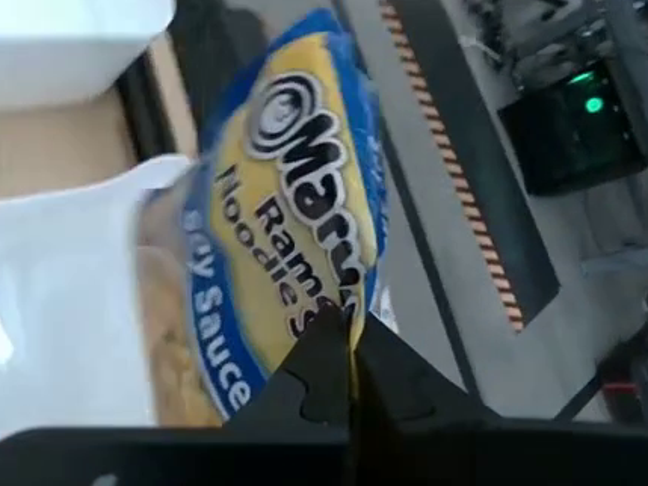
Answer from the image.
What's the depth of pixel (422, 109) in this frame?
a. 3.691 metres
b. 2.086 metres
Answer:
b
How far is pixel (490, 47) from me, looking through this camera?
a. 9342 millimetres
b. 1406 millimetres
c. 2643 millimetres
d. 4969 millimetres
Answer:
c
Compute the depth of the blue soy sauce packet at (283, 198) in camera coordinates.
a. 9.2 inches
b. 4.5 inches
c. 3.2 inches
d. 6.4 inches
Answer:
b
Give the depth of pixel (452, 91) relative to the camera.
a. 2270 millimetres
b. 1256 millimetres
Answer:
a
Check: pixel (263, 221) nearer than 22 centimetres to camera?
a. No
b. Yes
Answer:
b
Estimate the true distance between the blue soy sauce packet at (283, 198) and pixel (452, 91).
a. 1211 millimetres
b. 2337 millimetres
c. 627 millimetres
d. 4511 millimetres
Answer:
b
